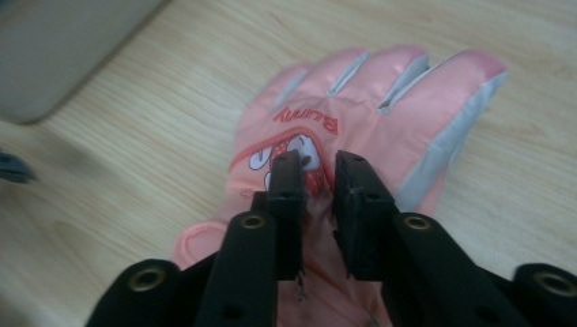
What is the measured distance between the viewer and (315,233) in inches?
3.87

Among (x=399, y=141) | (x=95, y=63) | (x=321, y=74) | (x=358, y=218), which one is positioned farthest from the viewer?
(x=95, y=63)

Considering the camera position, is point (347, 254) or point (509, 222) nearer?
point (347, 254)

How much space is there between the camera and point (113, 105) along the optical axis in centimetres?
22.4

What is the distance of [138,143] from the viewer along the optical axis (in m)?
0.21

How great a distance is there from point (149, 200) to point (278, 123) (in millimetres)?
121

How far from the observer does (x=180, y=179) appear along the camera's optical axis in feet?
0.66

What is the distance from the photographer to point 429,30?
0.796 ft

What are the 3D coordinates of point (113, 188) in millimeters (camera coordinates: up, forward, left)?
(-17, 199, 118)

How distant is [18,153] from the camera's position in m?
0.21

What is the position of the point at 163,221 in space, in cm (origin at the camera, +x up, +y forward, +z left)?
(-3.7, 18.9, 7.9)

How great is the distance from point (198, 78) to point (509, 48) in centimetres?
24.8

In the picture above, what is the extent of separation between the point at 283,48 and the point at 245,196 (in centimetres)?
16.5

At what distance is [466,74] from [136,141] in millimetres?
204

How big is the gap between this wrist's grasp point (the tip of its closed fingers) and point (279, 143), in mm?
19

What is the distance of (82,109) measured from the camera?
22.4 cm

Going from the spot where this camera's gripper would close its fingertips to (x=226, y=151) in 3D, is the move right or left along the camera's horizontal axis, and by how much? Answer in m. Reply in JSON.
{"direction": "left", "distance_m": 0.052}

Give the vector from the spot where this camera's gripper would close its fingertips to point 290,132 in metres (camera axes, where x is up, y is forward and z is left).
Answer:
(0.018, 0.001, 0.008)

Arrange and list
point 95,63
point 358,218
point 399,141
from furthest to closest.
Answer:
point 95,63
point 399,141
point 358,218

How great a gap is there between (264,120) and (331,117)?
3.3 cm

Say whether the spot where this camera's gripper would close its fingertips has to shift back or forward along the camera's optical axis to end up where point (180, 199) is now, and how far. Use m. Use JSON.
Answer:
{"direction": "forward", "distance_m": 0.082}

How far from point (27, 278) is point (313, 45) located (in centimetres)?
25.1

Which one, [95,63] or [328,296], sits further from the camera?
[95,63]

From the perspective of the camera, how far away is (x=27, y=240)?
0.19 m

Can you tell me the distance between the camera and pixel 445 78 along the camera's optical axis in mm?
102

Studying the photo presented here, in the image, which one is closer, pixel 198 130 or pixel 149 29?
pixel 198 130

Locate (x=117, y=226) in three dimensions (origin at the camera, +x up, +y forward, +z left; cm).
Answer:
(-4.1, 18.9, 10.9)
